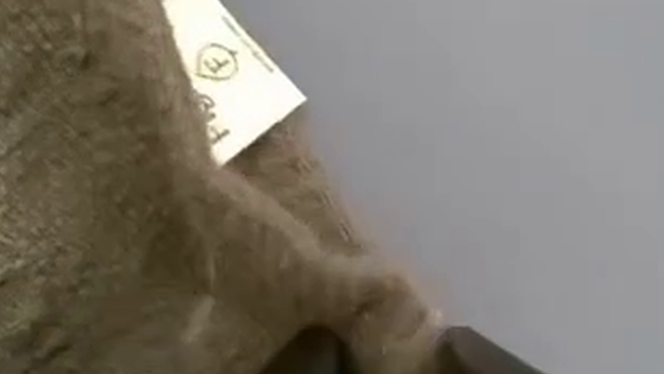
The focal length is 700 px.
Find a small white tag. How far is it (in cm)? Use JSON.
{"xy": [250, 95], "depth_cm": 11.5}
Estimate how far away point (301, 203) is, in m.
0.113
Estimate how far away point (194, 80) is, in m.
0.114
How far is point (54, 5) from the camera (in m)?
0.106
